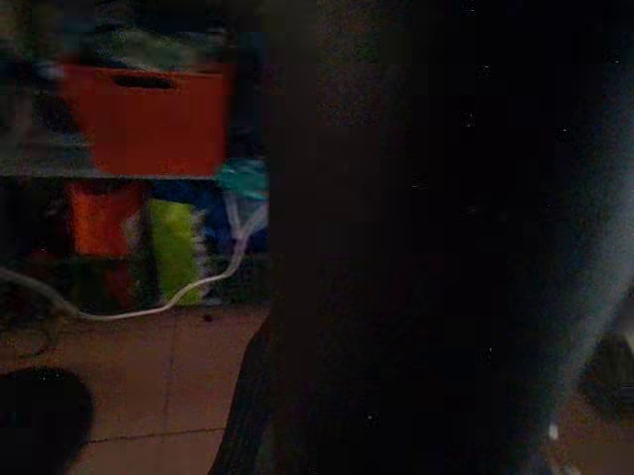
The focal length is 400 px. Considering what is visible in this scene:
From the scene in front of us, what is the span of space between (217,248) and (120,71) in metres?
0.415

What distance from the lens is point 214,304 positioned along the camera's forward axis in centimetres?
101.5

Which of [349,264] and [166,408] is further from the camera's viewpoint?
[166,408]

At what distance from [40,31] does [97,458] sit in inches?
35.77

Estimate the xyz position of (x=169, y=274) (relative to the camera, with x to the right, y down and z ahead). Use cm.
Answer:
(-35.0, 9.7, 94.7)

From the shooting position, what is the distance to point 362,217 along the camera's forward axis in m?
0.047

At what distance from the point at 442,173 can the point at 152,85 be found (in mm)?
734

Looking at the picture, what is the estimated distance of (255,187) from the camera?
2.561 feet

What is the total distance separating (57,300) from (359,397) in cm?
105.3

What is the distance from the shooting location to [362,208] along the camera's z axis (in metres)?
0.046

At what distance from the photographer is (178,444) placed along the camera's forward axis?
2.592 feet

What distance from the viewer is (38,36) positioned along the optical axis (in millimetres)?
886

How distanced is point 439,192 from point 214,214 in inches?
34.67

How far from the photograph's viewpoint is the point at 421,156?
0.043 m

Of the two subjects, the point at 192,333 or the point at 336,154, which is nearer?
the point at 336,154

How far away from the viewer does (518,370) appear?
0.165 feet

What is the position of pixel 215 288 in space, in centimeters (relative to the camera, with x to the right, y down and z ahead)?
(-25.1, 13.4, 98.3)

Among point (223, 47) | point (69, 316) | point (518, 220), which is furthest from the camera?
point (69, 316)

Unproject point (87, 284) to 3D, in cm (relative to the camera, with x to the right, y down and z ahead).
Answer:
(-52.7, 11.6, 91.4)

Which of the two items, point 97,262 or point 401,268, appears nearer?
point 401,268

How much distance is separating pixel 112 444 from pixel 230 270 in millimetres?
414

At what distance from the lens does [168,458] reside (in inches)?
30.33

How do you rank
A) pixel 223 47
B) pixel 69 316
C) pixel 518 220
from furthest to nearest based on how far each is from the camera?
pixel 69 316
pixel 223 47
pixel 518 220
